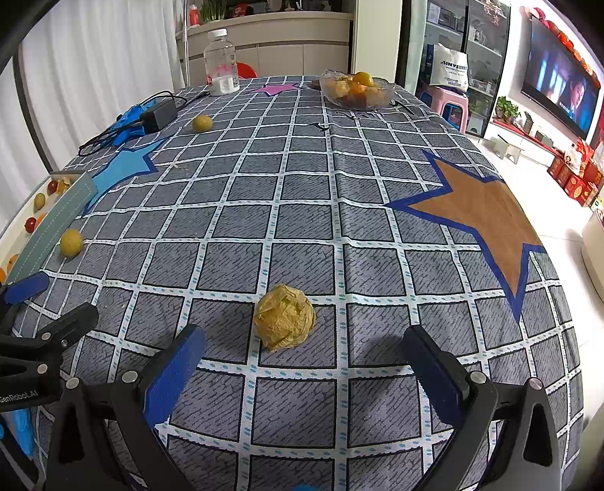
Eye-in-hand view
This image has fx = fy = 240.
The estimated depth of the spot at (334, 96) from the camera is 12.4 inches.
The distance between the camera and the spot at (368, 325) comes out to 4.5 inches.
Between the spot at (362, 361) and the spot at (405, 237), the more distant from the lens is the spot at (405, 237).
The range from the camera to the spot at (399, 118) is 11.7 inches.
Judging by eye, the spot at (359, 421) is 3.2 inches from the camera.
The camera is separated from the spot at (472, 107) by 56.1 inches.
